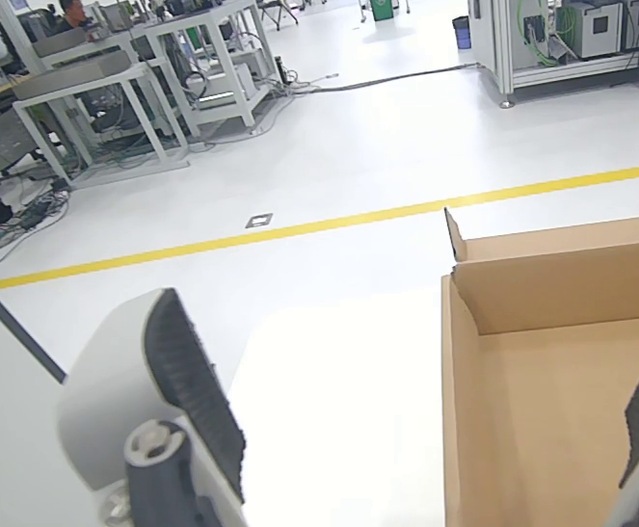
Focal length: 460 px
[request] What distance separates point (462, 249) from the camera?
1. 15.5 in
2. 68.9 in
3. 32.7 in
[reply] 1
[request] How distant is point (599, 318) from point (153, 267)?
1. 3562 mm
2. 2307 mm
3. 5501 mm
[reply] 2
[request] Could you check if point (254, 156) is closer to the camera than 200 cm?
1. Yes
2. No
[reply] 2
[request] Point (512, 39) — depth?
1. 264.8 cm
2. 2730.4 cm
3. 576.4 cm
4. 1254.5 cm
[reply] 1
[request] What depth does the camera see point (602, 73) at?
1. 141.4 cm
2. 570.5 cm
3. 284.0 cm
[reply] 3
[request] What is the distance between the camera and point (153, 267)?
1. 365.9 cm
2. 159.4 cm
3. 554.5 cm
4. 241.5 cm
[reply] 4
